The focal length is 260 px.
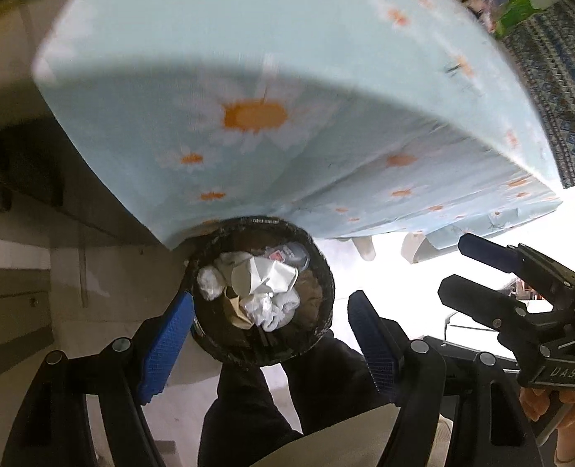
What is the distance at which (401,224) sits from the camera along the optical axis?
0.493 meters

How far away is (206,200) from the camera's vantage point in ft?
0.741

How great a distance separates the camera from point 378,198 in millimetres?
267

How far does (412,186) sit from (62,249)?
3.370 ft

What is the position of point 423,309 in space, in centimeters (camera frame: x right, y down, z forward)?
(75.6, 41.7, 123.0)

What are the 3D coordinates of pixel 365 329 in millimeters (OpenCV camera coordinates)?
(32, 39, 96)

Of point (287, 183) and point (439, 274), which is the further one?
point (439, 274)

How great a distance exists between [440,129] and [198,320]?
36.3cm

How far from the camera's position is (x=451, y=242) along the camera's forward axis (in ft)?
2.225

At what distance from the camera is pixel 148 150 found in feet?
0.342

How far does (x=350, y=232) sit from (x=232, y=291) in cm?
26.0

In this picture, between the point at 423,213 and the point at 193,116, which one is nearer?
the point at 193,116

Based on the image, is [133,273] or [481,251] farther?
[133,273]

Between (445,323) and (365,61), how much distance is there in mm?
1659

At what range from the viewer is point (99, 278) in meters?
0.706

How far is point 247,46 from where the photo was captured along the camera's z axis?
6.3 centimetres

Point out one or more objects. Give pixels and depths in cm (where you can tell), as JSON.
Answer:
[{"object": "black trash bin", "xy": [259, 291]}, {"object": "small printed wrapper", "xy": [283, 252], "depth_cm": 43.4}, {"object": "daisy-print tablecloth", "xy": [254, 75], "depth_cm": 6.8}]

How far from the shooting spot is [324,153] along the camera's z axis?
0.464 ft
